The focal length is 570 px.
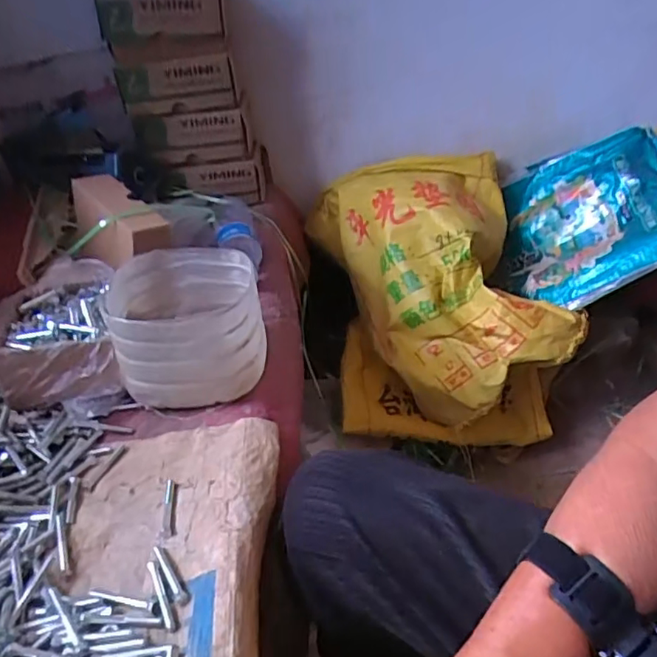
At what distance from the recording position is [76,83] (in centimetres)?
100.6

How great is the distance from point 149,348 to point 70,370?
101 millimetres

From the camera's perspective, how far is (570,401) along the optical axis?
3.566ft

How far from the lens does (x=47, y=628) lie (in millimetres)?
419

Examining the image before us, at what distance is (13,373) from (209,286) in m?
0.223

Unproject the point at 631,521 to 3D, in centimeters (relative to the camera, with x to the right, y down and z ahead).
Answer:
(18.0, 11.5, 33.9)

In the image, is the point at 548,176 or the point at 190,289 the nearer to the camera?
the point at 190,289

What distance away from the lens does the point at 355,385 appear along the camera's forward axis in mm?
1009

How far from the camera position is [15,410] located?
58.5cm

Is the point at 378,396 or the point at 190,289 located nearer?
the point at 190,289

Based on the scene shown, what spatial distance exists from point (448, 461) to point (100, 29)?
3.001 feet

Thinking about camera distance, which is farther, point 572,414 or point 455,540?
point 572,414

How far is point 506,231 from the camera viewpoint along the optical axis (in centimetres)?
107.5

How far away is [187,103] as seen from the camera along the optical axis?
2.997ft

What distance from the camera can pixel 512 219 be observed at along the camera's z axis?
3.575 feet

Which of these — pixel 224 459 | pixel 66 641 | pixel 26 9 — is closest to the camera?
pixel 66 641

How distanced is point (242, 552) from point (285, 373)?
0.243 m

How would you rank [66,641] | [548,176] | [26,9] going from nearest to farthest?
[66,641] < [26,9] < [548,176]

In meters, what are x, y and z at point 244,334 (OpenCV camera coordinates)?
(-0.085, 0.006, 0.576)

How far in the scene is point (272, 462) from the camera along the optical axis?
54.1 centimetres

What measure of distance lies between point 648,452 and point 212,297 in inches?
18.98

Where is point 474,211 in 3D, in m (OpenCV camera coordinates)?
(0.259, -0.208, 1.012)

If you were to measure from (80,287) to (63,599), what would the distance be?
39.1 cm
